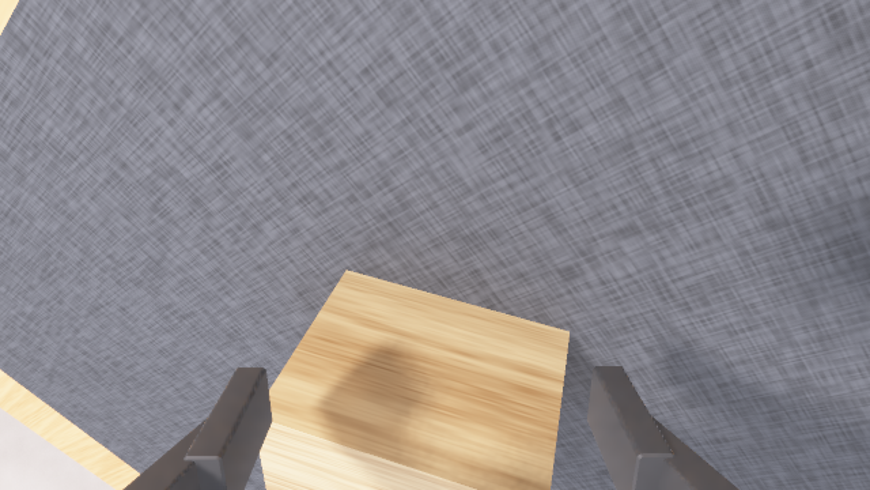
> Along the viewing direction, how far away is the block (millimeters)? Just the number.
183
> Along the viewing direction, how far away is point column 388, row 6 (millimeters)? Just the number.
158
> Along the viewing direction, how far away is point column 608, row 315 (millimeters)? Just the number.
203
